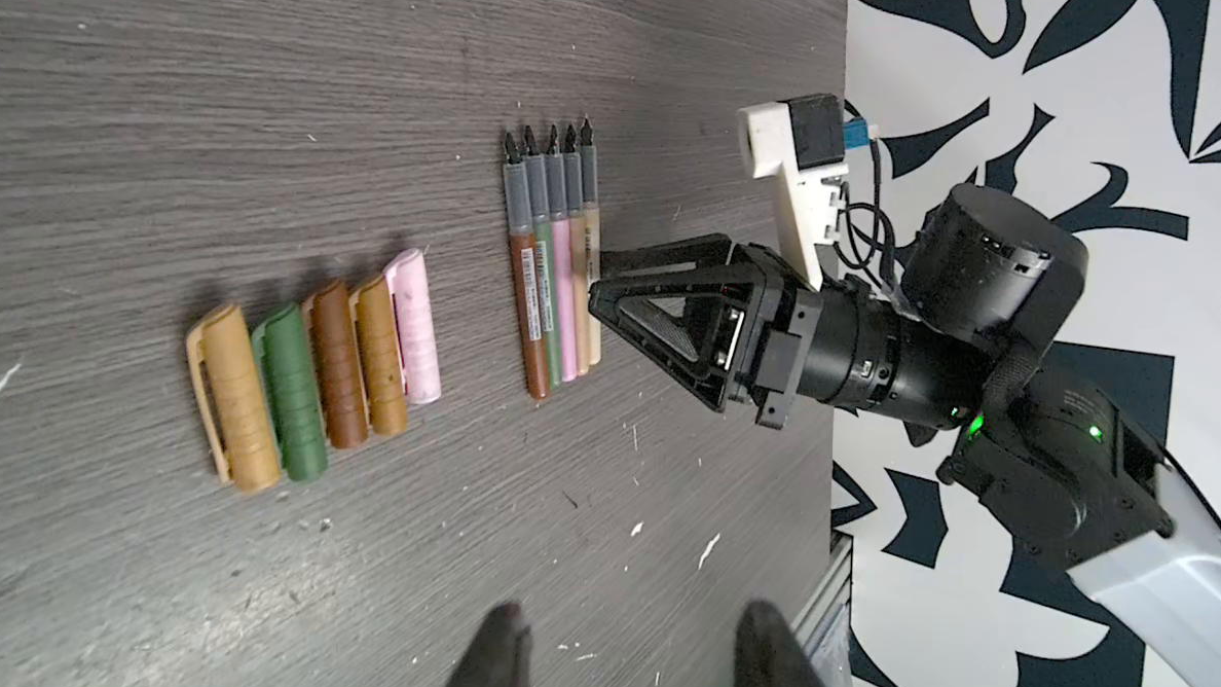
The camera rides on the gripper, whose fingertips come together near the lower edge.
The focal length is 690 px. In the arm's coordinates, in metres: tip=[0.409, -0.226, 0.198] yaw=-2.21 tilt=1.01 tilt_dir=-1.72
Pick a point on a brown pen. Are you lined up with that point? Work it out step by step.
Brown pen: pixel (511, 168)
Where the gripper would land if lowered straight down: (101, 423)
Offset right in the image ≈ 0.158 m
Offset up in the image ≈ 0.076 m
Image right, in the arm's axes = (cos(yaw), sin(yaw)) = (cos(-2.21), sin(-2.21)) = (-0.597, -0.803)
Image up, in the arm's axes = (-sin(yaw), cos(yaw)) = (0.803, -0.597)
Move = offset right × image right + offset up × image up = 0.158 × (-0.597, -0.803) + 0.076 × (0.803, -0.597) = (-0.033, -0.172) m
Target = tip + move = (0.409, -0.226) + (-0.033, -0.172) = (0.376, -0.398) m
Distance to move = √((-0.033)² + (-0.172)²) = 0.175 m
Lined up (within 0.02 m)? 0.175 ≥ 0.02, so no
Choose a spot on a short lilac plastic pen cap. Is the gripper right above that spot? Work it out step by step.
Short lilac plastic pen cap: pixel (408, 270)
Where the gripper would land if lowered straight down: (101, 423)
Offset right in the image ≈ 0.098 m
Offset up in the image ≈ 0.036 m
Image right, in the arm's axes = (cos(yaw), sin(yaw)) = (cos(-2.21), sin(-2.21)) = (-0.597, -0.803)
Image up, in the arm's axes = (-sin(yaw), cos(yaw)) = (0.803, -0.597)
Move = offset right × image right + offset up × image up = 0.098 × (-0.597, -0.803) + 0.036 × (0.803, -0.597) = (-0.030, -0.100) m
Target = tip + move = (0.409, -0.226) + (-0.030, -0.100) = (0.379, -0.326) m
Distance to move = √((-0.030)² + (-0.100)²) = 0.104 m
Lined up (within 0.02 m)? 0.104 ≥ 0.02, so no
